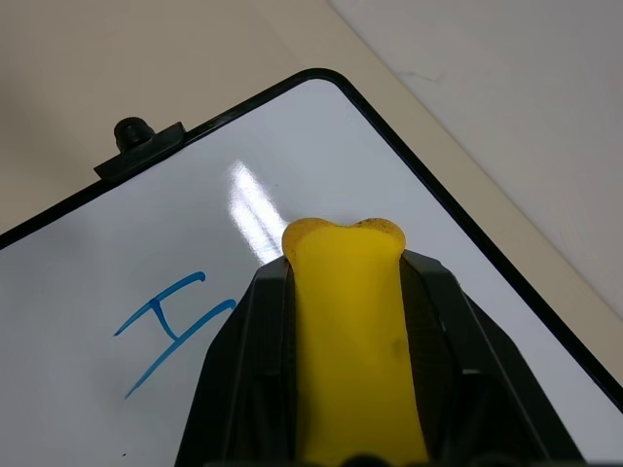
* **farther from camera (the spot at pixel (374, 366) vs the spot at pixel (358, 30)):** The spot at pixel (358, 30)
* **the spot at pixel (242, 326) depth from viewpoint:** 2.9 inches
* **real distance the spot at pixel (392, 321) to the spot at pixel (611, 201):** 4.1 inches
